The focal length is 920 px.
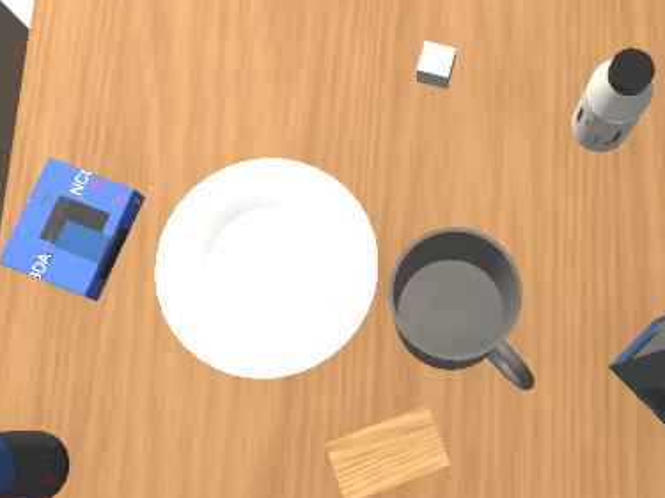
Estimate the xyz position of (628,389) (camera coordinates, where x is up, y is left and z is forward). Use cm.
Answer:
(-10.6, -22.4, 68.2)

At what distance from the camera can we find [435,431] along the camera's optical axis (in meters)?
0.66

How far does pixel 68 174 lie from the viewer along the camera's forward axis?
727 mm

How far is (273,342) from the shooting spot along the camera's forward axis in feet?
2.32

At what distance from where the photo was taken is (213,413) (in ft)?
2.33

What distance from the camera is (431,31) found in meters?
0.75

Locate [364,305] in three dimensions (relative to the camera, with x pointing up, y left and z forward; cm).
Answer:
(-4.3, -2.5, 69.9)

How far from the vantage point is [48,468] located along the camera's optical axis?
0.67 m

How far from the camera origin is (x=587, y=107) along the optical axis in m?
0.66

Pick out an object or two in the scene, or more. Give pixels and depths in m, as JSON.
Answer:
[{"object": "box", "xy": [71, 229], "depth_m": 0.719}, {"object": "bottle", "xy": [614, 100], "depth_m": 0.623}]

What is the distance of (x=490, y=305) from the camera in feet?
2.30
